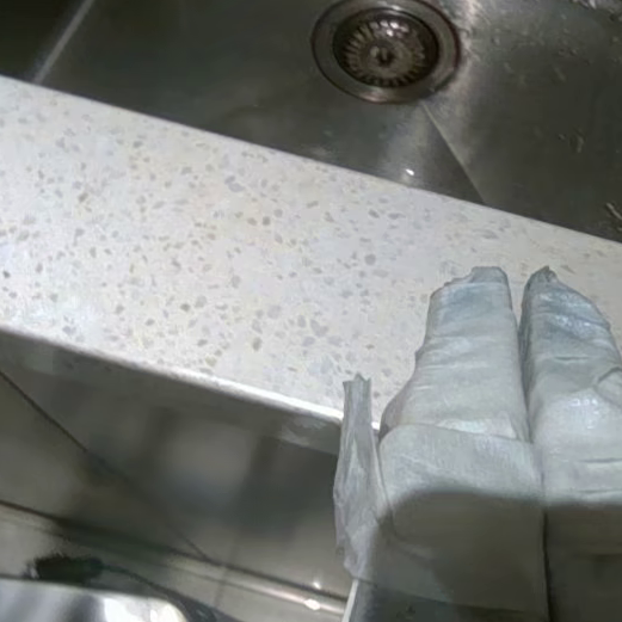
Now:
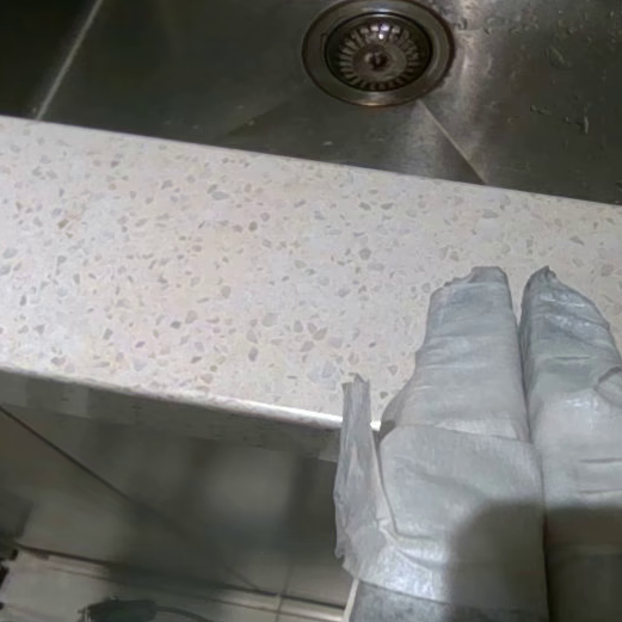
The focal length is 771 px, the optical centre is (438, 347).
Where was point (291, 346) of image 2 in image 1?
[293, 340]
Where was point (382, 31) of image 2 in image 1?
[391, 28]
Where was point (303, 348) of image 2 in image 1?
[305, 342]
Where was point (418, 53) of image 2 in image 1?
[424, 54]
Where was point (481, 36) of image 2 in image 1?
[487, 45]
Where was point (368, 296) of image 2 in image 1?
[370, 300]
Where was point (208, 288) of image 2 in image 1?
[219, 275]
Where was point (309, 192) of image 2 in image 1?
[323, 195]
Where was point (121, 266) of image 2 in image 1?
[136, 245]
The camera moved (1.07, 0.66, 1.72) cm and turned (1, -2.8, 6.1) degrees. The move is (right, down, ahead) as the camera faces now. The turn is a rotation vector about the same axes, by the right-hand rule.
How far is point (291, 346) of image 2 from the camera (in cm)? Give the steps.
Same point in image 1: (293, 340)
Lens distortion: small
Corrected for the turn = (293, 340) rotated by (-1, 2.8, -6.1) degrees = (332, 367)
Disparity in x = 332 − 291 = 41 px
Pixels from centre = 332 − 438 = -106 px
Depth = (focal length × move right − pixels from centre × move ahead) ÷ disparity = (771 × 1.07 − (-106) × 1.72) ÷ 41 = (824.97 − (-182.32)) ÷ 41 = 1007.29 ÷ 41 = 24.6 cm
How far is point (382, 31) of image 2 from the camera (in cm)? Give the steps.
Same point in image 1: (391, 28)
Lens distortion: small
Corrected for the turn = (391, 28) rotated by (-1, 2.8, -6.1) degrees = (396, 49)
Disparity in y = 49 − 31 = 18 px
Pixels from centre = 49 − 347 = -298 px
Depth = (focal length × move down − pixels from centre × move ahead) ÷ disparity = (771 × 0.66 − (-298) × 1.72) ÷ 18 = (508.86 − (-512.56)) ÷ 18 = 1021.42 ÷ 18 = 56.7 cm
